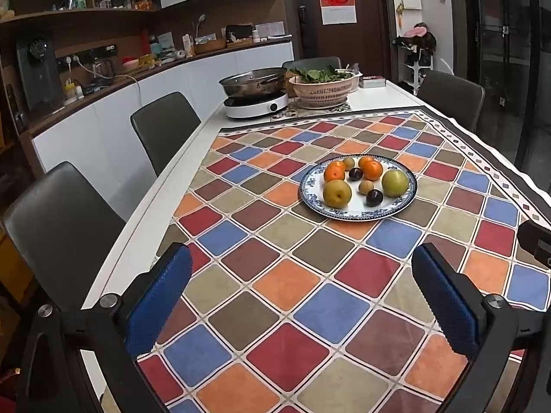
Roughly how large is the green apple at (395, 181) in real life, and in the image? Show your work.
Physical size ~ 4.8 cm
Edge pixels: (395, 169), (395, 197)
Size in pixels = 197 - 169 = 28 px
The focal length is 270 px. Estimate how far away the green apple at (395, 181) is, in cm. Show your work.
Distance = focal length * physical size / size in pixels = 270 * 4.8 / 28 = 46.3 cm
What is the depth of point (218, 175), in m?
0.60
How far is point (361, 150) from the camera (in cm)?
62.8
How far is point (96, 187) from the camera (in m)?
0.87
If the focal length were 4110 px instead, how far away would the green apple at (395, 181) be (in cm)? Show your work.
Distance = focal length * physical size / size in pixels = 4110 * 4.8 / 28 = 704.6 cm
